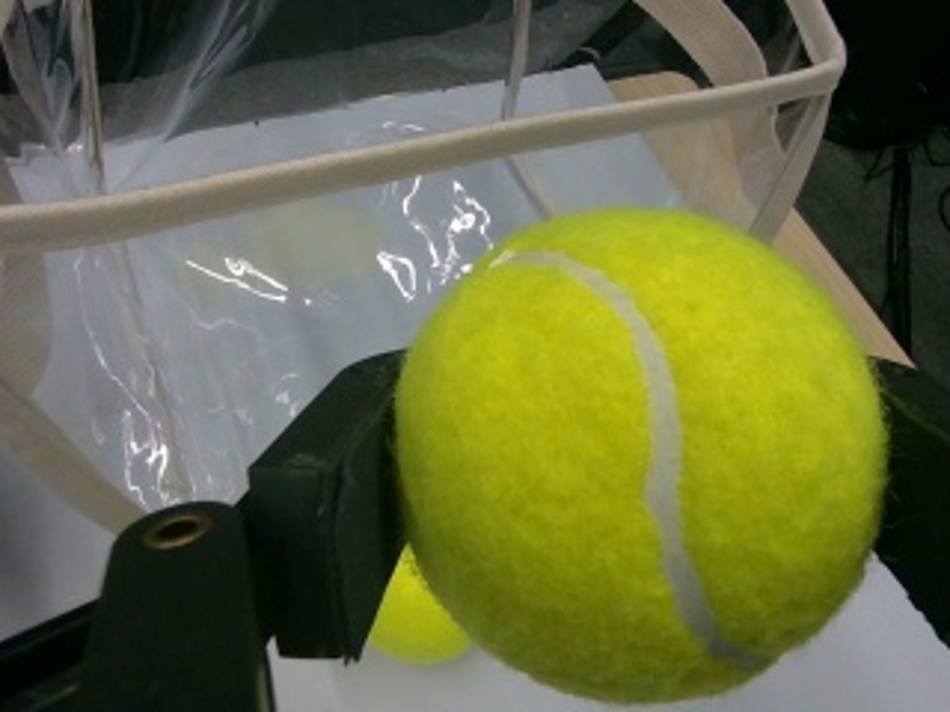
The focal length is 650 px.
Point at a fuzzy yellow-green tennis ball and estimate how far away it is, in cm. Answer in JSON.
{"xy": [645, 440], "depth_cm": 6.5}
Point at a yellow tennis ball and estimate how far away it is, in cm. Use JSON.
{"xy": [417, 636], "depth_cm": 23.6}
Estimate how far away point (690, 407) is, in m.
0.07
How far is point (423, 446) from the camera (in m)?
0.07
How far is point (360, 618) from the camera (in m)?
0.07
